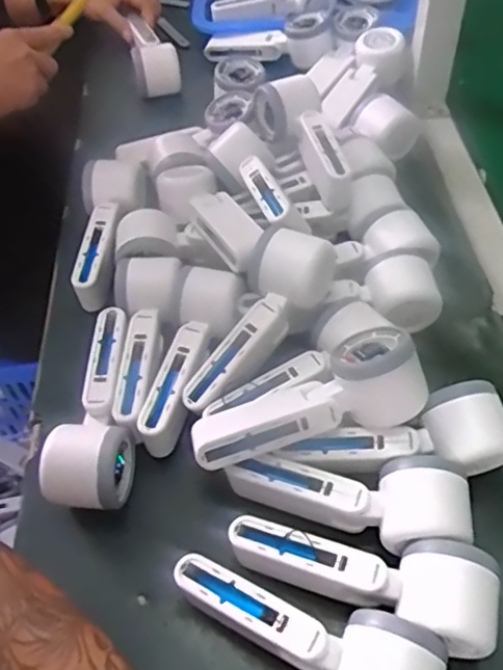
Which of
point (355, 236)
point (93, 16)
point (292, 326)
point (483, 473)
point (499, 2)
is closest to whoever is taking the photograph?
point (483, 473)

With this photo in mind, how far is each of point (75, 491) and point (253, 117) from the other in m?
0.419

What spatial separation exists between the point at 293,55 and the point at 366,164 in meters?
0.274

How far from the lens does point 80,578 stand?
0.440m

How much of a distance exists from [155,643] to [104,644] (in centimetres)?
6.1

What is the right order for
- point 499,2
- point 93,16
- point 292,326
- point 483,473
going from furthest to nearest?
point 499,2 → point 93,16 → point 292,326 → point 483,473

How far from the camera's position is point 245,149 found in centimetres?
62.3

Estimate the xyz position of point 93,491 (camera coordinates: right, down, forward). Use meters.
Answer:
(-0.111, 0.110, 0.448)

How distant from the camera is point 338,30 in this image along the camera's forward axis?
2.538 ft

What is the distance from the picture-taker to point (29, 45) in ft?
2.124

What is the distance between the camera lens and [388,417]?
1.466 feet

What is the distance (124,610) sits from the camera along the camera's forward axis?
430 mm

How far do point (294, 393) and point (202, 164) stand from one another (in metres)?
0.277

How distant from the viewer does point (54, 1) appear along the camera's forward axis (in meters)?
0.813

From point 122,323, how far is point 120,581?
7.81 inches

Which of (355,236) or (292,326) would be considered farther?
(355,236)

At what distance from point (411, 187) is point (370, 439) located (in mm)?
310

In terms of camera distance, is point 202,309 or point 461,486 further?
point 202,309

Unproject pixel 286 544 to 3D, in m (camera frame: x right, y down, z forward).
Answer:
(0.022, 0.135, 0.412)

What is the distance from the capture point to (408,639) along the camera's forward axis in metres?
0.362

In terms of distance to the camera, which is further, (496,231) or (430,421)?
(496,231)

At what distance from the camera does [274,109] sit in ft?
2.086

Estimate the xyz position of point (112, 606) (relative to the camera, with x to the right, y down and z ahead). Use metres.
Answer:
(-0.094, 0.183, 0.432)
